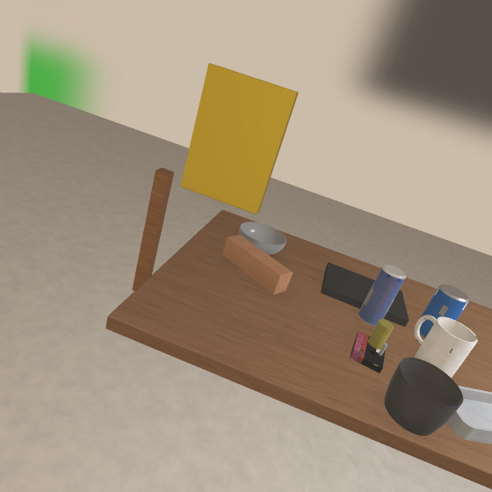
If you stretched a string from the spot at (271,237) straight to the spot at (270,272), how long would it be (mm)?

251

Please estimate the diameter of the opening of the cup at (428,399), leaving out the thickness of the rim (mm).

98

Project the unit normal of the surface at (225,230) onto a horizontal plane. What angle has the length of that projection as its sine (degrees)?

0

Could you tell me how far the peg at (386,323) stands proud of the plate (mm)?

52

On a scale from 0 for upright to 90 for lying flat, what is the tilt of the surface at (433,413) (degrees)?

2

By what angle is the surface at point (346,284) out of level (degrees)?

0

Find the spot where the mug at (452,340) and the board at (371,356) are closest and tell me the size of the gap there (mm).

68

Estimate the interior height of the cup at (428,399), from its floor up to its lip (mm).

69

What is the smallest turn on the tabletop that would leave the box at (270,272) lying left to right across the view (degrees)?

46

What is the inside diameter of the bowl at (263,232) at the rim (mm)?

128

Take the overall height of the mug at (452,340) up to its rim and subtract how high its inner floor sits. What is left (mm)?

90

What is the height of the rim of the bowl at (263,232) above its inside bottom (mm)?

46

